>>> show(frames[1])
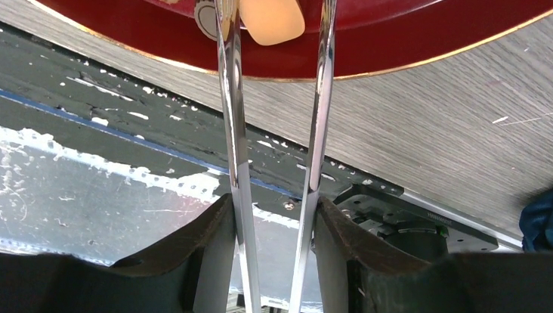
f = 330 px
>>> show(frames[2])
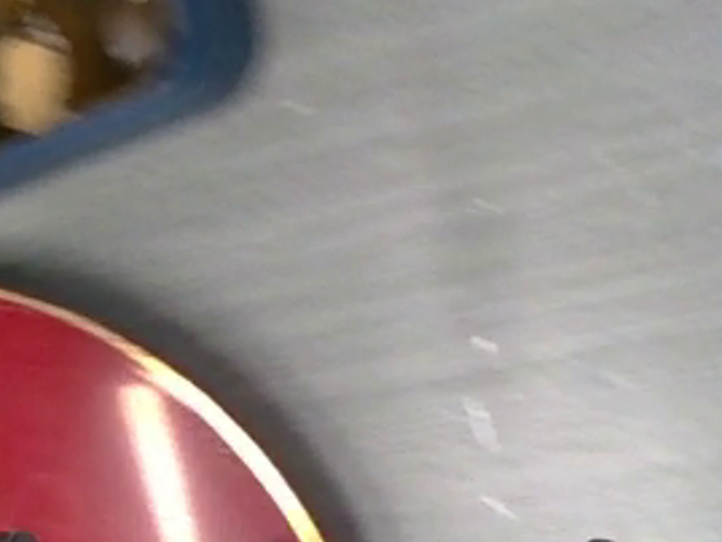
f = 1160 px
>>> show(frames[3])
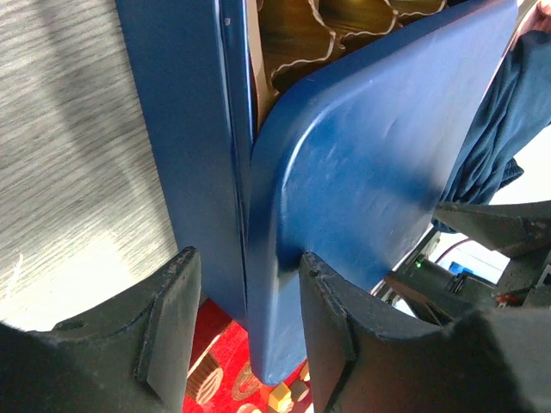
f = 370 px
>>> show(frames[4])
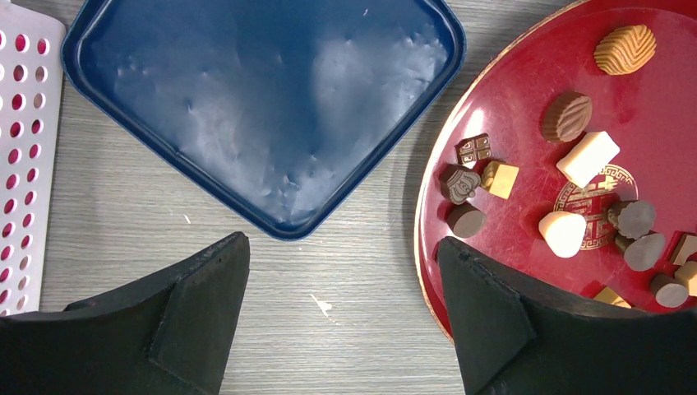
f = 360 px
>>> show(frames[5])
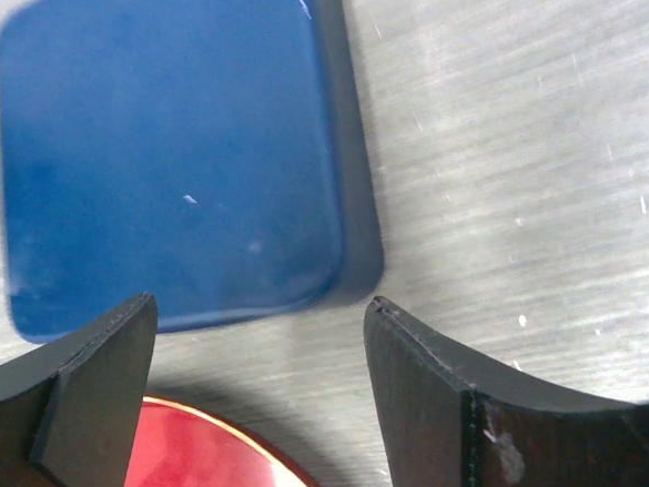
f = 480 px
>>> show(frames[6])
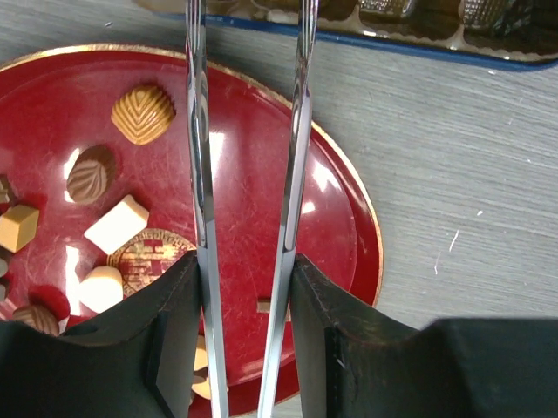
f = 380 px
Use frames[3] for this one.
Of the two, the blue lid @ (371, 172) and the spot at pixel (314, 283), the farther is the blue lid @ (371, 172).
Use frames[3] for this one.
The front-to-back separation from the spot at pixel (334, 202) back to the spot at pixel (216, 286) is 3.5 cm.
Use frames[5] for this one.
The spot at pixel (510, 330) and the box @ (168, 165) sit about 16.1 cm from each other.
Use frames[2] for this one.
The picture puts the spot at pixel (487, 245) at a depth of 35.1 cm.
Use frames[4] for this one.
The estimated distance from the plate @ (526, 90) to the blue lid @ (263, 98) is 17.9 cm.
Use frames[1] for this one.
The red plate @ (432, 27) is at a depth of 14.1 cm.
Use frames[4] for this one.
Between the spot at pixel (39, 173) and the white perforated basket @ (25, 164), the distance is 1.5 cm.
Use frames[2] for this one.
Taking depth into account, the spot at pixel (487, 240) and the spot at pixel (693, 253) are 5.9 cm apart.
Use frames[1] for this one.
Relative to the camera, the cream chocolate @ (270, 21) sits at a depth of 14.7 cm.
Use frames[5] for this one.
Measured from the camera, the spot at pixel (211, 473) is 24.6 cm away.
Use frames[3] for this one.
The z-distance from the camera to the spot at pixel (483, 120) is 46.0 cm.
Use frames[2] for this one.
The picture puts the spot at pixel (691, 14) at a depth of 33.0 cm.
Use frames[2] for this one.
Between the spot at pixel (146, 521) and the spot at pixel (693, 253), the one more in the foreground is the spot at pixel (693, 253).
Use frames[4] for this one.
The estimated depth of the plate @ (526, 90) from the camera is 24.4 cm.
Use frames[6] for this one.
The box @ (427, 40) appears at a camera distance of 15.6 cm.
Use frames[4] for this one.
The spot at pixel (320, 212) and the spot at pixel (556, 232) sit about 17.3 cm from each other.
